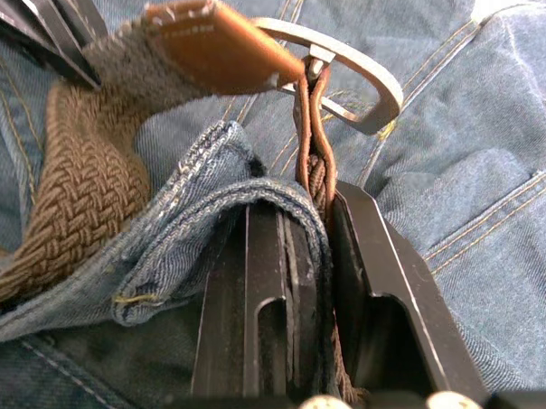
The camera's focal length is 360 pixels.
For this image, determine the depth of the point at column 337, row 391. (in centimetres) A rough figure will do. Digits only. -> 7
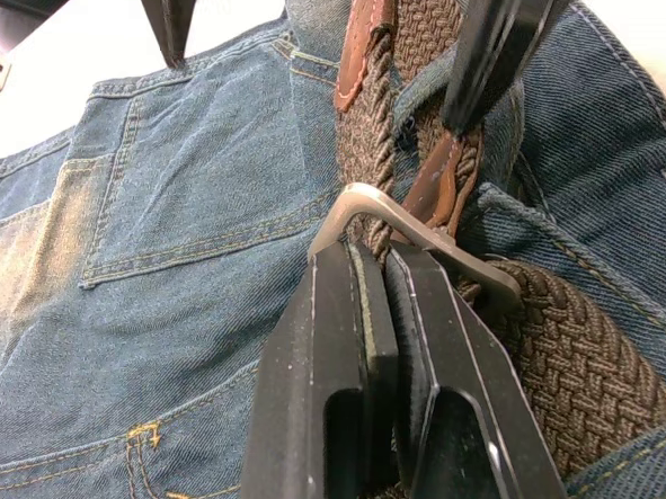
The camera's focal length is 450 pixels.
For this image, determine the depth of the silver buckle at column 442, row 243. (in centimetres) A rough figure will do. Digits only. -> 9
